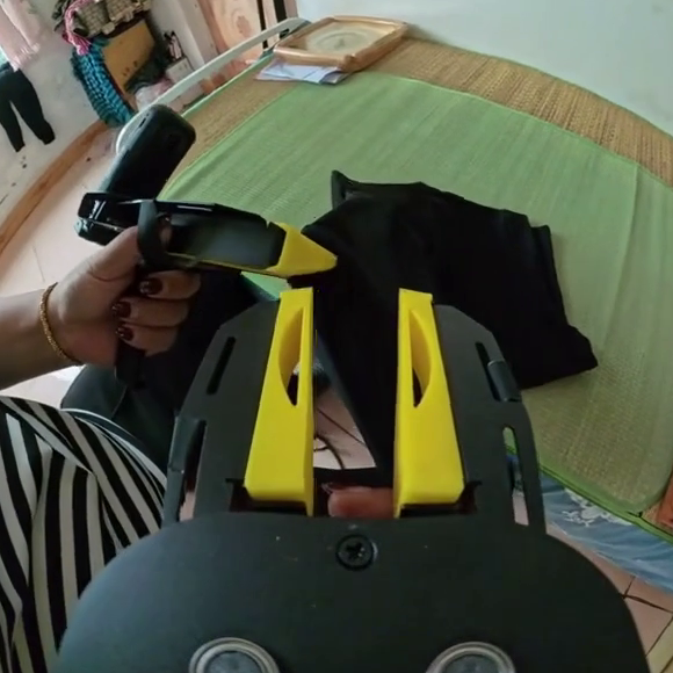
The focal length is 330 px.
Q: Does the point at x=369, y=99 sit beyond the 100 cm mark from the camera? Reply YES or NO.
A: NO.
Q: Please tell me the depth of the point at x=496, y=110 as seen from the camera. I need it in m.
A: 0.645 m.
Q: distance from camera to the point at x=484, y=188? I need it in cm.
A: 57.4 cm.
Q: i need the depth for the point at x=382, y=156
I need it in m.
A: 0.655 m.
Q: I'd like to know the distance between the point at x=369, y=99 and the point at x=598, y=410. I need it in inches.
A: 35.4 in.
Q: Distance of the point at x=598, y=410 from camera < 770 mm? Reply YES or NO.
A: YES.
